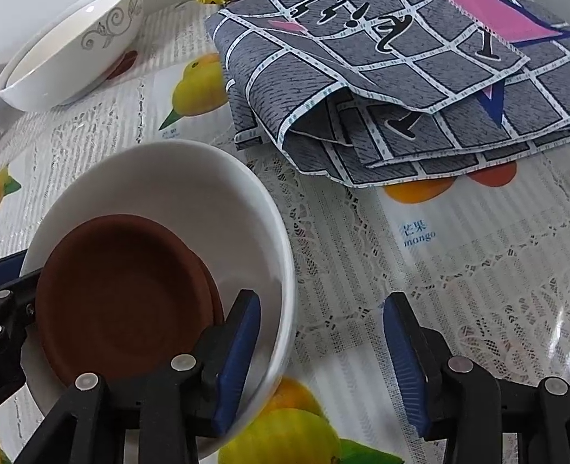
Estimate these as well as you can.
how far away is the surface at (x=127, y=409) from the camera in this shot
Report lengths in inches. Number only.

2.7

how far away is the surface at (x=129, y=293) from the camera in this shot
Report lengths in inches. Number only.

4.7

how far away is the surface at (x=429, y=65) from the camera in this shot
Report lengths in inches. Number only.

6.4

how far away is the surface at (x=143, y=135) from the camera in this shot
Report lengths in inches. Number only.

8.7

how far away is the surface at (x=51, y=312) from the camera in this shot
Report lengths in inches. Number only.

4.0

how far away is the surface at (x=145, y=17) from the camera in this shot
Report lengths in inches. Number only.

13.5

